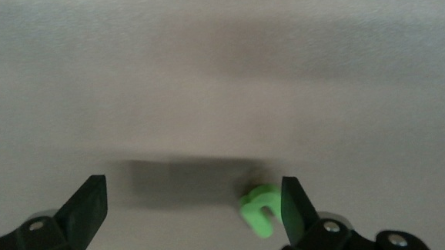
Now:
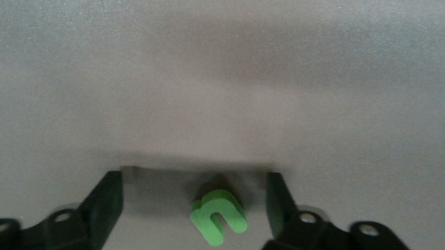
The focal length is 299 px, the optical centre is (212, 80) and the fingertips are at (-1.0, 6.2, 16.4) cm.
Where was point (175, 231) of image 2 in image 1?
[224, 225]
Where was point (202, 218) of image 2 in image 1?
[251, 211]
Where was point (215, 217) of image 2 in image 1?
[264, 210]
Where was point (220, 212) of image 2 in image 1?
[269, 206]
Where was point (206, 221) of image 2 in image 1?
[256, 215]
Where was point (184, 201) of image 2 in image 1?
[232, 196]
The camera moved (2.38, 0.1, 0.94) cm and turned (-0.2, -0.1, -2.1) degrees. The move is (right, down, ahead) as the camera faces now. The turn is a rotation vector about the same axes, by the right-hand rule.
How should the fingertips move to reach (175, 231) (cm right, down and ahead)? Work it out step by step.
Same point in image 1: (224, 225)
Lens distortion: small
Without the rotation = (224, 225) rotated by (0.2, 0.1, 2.1) degrees = (219, 224)
Shift in x = 219 - 175 = 44 px
Pixels from centre = 219 - 212 = 7 px
Depth = (focal length · move right - pixels from centre · move ahead) / shift = (299 · 2.38 - 7 · 0.94) / 44 = (711.62 - 6.58) / 44 = 705.04 / 44 = 16.0 cm
Right of the camera = (x - centre x) · depth / focal length = (175 - 212) · 16.0 / 299 = -2.0 cm
Down from the camera = (y - centre y) · depth / focal length = (231 - 80) · 16.0 / 299 = 8.1 cm
Offset = (right, down, depth) - fingertips = (-2.0, 8.1, 16.0) - (-1.0, 6.2, 16.4) = (-1.0, 1.9, -0.4) cm
Between the fingers? no
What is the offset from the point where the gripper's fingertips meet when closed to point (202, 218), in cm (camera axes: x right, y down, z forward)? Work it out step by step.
Same point in image 1: (251, 211)
Lens distortion: small
Without the rotation = (251, 211) rotated by (0.2, 0.1, 2.1) degrees = (247, 211)
Shift in x = 247 - 202 = 45 px
Pixels from centre = 247 - 212 = 35 px
Depth = (focal length · move right - pixels from centre · move ahead) / shift = (299 · 2.38 - 35 · 0.94) / 45 = (711.62 - 32.9) / 45 = 678.72 / 45 = 15.1 cm
Right of the camera = (x - centre x) · depth / focal length = (202 - 212) · 15.1 / 299 = -0.5 cm
Down from the camera = (y - centre y) · depth / focal length = (218 - 80) · 15.1 / 299 = 7.0 cm
Offset = (right, down, depth) - fingertips = (-0.5, 7.0, 15.1) - (-1.0, 6.2, 16.4) = (0.5, 0.8, -1.3) cm
Between the fingers? yes
